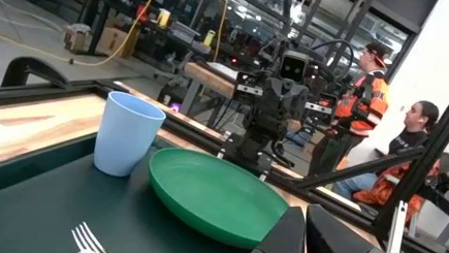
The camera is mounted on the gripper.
Q1. In camera terms, the target is the plate at pixel (213, 194): what left/right, up/down and forward/back move should the cup at pixel (132, 118) make to get there? Measure in centimetres. A rough figure will do.
A1. Right: 8 cm, then down: 11 cm, then forward: 13 cm.

Q2. Is the cup narrow enough to fit between fingers with a 3 cm opening? Answer yes or no.
A2. No.

